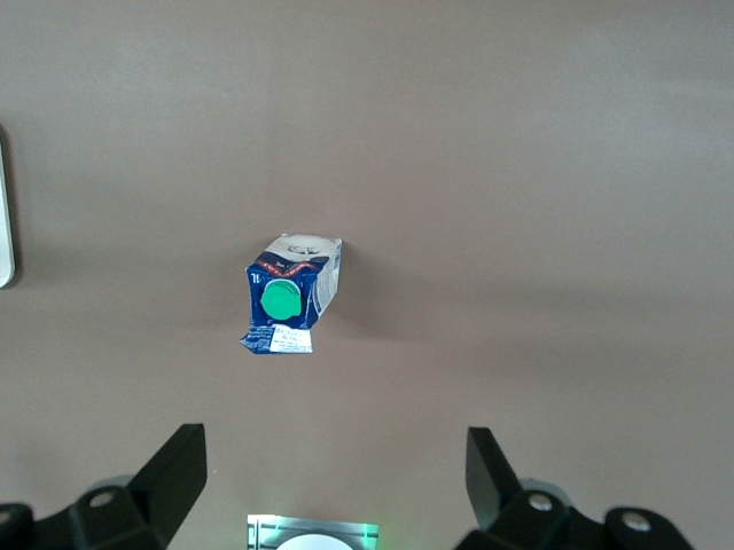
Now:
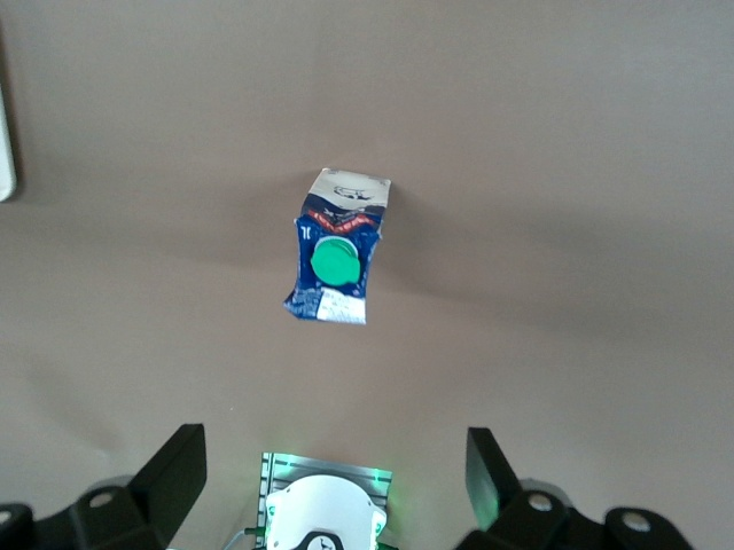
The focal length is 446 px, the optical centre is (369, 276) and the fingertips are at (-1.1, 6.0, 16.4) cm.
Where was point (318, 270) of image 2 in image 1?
[267, 308]
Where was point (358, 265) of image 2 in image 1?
[299, 300]
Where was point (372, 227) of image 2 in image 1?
[311, 269]
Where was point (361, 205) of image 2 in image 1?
[309, 257]
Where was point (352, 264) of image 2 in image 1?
[295, 299]
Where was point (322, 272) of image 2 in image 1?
[271, 309]
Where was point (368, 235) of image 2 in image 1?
[307, 275]
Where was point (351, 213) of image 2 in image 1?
[299, 263]
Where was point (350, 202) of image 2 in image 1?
[301, 256]
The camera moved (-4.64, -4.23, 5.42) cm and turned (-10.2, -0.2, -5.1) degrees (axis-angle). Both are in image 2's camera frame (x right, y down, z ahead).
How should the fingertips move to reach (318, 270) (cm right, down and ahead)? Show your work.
Same point in image 1: (267, 308)
Lens distortion: small
With the camera's turn undone = (267, 308) rotated by (10.2, 0.2, 5.1) degrees = (269, 219)
Disparity in y = 219 - 270 = -51 px
Pixels from centre = 219 - 276 = -57 px
Depth = (focal length * move down - pixels from centre * move ahead) / disparity = (446 * (-4.23) - (-57) * 5.42) / (-51) = (-1886.58 - (-308.94)) / (-51) = -1577.64 / (-51) = 30.9 cm
Right of the camera = (x - centre x) * depth / focal length = (318 - 369) * 30.9 / 446 = -3.5 cm
Down from the camera = (y - centre y) * depth / focal length = (270 - 276) * 30.9 / 446 = -0.4 cm
From the fingertips = (right, down, depth) - fingertips = (-3.5, -0.4, 30.9) - (-1.1, 6.0, 16.4) = (-2.4, -6.4, 14.5) cm
Between the fingers? no
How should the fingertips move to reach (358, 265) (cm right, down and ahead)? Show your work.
Same point in image 1: (299, 300)
Lens distortion: small
With the camera's turn undone = (299, 300) rotated by (10.2, 0.2, 5.1) degrees = (302, 214)
Disparity in x = 302 - 358 = -56 px
Pixels from centre = 302 - 369 = -67 px
Depth = (focal length * move right - pixels from centre * move ahead) / disparity = (446 * (-4.64) - (-67) * 5.42) / (-56) = (-2069.44 - (-363.14)) / (-56) = -1706.3 / (-56) = 30.5 cm
Right of the camera = (x - centre x) * depth / focal length = (358 - 369) * 30.5 / 446 = -0.8 cm
Down from the camera = (y - centre y) * depth / focal length = (265 - 276) * 30.5 / 446 = -0.8 cm
From the fingertips = (right, down, depth) - fingertips = (-0.8, -0.8, 30.5) - (-1.1, 6.0, 16.4) = (0.3, -6.8, 14.1) cm
Between the fingers? no
